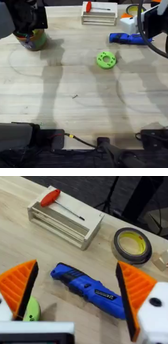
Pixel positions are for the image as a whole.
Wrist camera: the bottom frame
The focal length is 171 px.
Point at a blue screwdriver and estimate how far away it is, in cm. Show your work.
Location: (90, 290)
Endpoints: (85, 299), (97, 280)
Span in the image = sqrt((97 - 85)^2 + (299 - 280)^2) = 22 px
True span ≈ 5.1 cm
Distance = focal length * true span / span in the image = 171 * 5.1 / 22 = 39.6 cm
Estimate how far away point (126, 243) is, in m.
0.502
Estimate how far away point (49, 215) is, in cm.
46.9
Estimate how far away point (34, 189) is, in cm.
56.2
